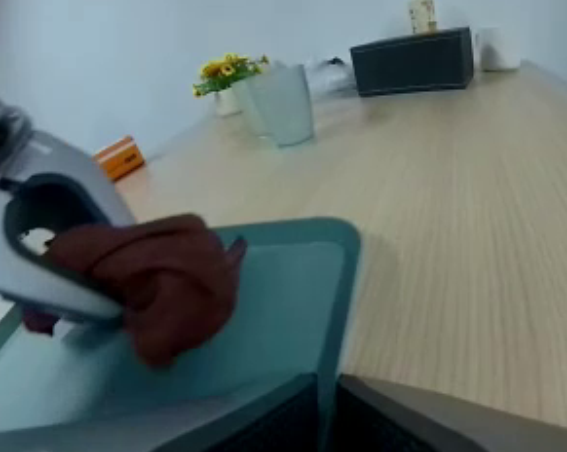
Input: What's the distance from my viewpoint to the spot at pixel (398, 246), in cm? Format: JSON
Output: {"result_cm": 16.5}
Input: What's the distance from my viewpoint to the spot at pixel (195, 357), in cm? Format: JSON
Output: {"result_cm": 14.6}
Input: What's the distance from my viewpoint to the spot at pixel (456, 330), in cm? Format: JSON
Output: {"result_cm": 10.9}
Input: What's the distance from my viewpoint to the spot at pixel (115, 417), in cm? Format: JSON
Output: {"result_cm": 13.9}
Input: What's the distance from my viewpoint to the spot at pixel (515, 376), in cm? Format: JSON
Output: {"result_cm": 8.2}
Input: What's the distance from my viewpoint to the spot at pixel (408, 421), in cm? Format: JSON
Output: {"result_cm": 6.4}
